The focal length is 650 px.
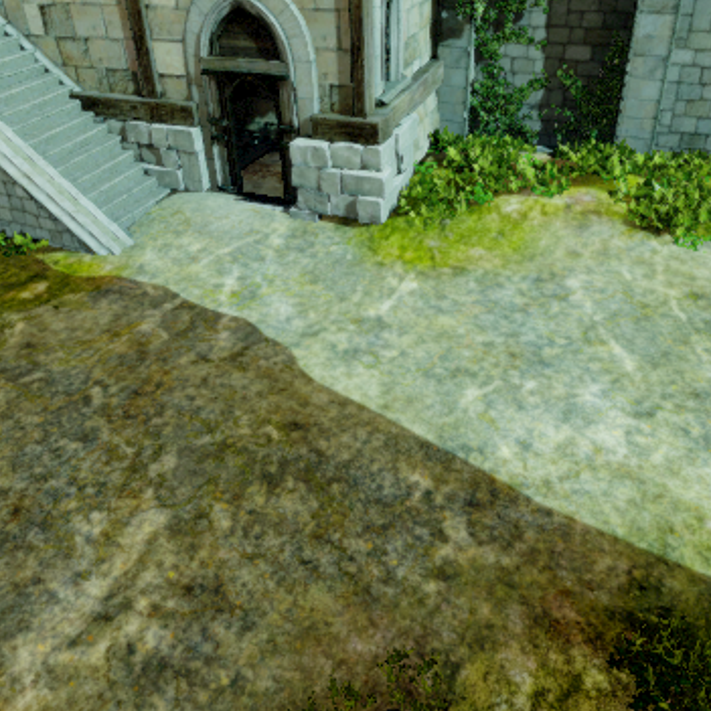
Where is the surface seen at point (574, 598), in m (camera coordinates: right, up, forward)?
(1.86, -2.01, 6.12)

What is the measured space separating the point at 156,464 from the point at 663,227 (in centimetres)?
833

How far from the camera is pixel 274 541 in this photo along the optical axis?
263 inches

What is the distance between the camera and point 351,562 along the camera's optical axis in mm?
6545

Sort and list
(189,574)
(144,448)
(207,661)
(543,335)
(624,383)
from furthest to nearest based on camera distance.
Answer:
(543,335)
(624,383)
(144,448)
(189,574)
(207,661)

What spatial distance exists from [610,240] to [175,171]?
7945mm

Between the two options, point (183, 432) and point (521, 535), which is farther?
point (183, 432)

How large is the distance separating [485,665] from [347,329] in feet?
14.7

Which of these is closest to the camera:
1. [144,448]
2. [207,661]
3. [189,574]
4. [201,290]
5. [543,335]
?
[207,661]

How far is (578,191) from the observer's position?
448 inches

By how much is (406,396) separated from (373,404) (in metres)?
0.41

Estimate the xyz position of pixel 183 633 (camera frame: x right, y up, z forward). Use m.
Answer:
(-1.49, -2.31, 6.01)

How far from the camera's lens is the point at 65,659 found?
5.76m

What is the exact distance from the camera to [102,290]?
1001cm

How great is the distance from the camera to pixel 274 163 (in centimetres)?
1305

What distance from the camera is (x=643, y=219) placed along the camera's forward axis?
10407 millimetres

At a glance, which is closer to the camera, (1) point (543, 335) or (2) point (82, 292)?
(1) point (543, 335)

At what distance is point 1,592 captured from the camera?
20.4 feet

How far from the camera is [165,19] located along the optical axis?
413 inches

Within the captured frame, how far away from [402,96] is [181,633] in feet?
29.3

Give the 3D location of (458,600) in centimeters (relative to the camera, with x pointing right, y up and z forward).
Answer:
(88, -207, 619)

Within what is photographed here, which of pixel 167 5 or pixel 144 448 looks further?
pixel 167 5

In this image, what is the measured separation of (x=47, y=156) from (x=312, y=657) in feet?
31.2
